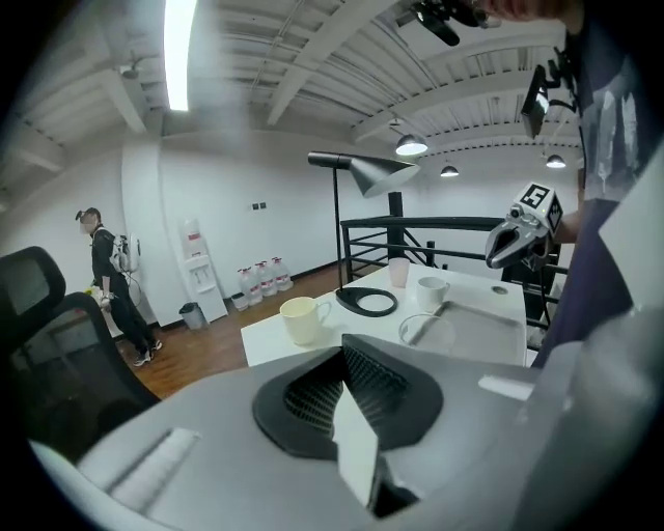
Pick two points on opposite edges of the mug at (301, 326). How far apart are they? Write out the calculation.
Actual size: about 11.6 cm
Edge pixels: (297, 344), (308, 297)
Apparent size = sqrt((308 - 297)^2 + (344 - 297)^2) = 48 px
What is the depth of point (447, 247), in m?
3.262
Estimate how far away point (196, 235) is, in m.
1.503
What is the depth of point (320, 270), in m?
2.920
